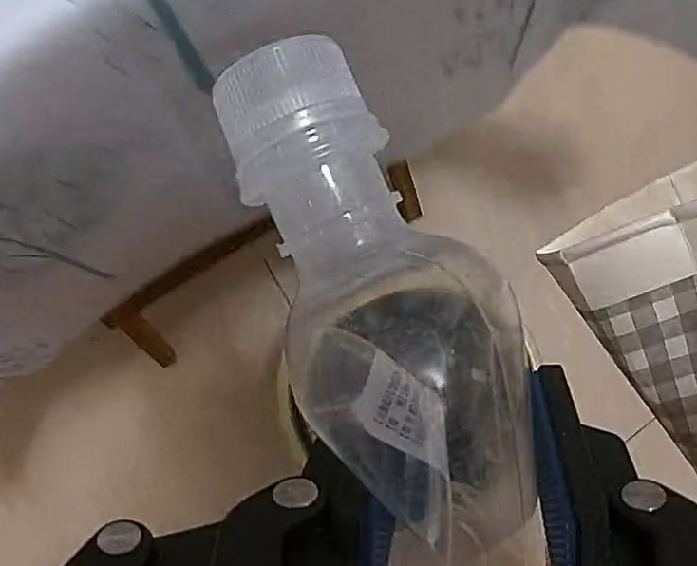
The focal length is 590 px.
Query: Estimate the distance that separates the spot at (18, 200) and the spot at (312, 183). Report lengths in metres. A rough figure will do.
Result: 0.12 meters
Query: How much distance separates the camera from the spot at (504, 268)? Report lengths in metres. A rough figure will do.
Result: 0.77 meters
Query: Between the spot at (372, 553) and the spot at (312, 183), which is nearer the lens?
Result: the spot at (372, 553)
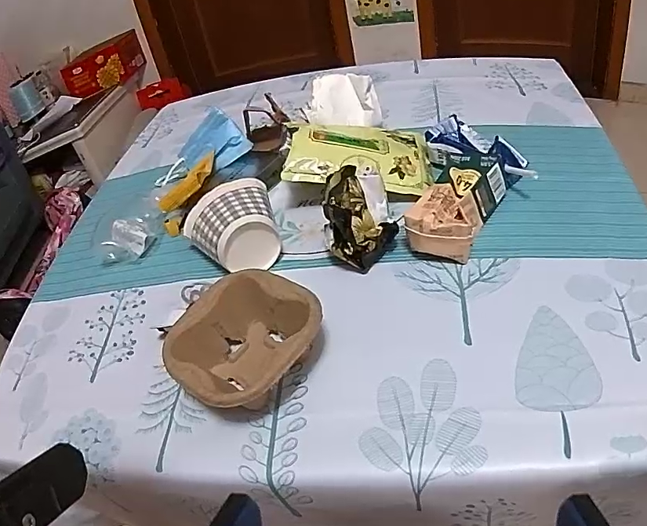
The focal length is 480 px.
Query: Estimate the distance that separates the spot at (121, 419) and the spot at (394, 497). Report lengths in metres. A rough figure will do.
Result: 0.22 meters
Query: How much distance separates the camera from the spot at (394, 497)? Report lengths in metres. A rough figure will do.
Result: 0.26 meters
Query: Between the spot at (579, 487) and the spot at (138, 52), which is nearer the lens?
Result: the spot at (579, 487)
